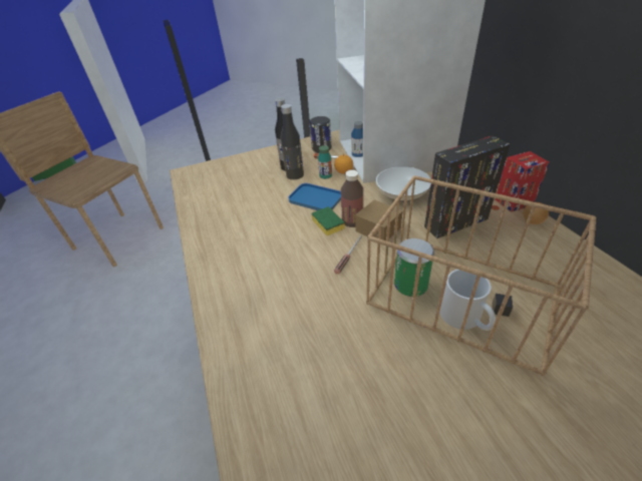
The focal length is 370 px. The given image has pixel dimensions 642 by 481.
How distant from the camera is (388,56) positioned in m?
0.92

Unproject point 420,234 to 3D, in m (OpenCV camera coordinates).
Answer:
(0.258, -0.014, 0.943)

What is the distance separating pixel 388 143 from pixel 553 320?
2.051 ft

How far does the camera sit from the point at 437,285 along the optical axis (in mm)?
812

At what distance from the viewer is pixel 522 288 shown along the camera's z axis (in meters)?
0.55

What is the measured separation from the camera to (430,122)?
106.1 cm

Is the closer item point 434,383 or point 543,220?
point 434,383

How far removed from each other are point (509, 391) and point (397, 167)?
27.58 inches

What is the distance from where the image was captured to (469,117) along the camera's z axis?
59.05 inches

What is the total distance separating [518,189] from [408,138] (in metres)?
0.33

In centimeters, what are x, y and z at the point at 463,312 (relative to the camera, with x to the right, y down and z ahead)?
(26.9, 13.5, 68.8)

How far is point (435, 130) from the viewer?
1081mm

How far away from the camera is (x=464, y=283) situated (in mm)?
741

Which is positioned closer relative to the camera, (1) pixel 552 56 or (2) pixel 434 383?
(2) pixel 434 383

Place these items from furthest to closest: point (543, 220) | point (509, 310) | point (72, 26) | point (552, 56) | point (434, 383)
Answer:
point (72, 26), point (552, 56), point (543, 220), point (509, 310), point (434, 383)

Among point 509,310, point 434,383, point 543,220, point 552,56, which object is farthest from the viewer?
point 552,56

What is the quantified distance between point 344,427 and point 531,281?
51.8 centimetres

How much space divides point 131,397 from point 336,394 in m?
1.29

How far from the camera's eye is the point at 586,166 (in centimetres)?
110.5

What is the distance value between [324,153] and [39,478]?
5.088 feet

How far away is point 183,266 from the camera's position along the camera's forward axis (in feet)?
7.02

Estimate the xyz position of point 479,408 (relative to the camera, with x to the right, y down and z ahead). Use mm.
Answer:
(263, 278, 605)
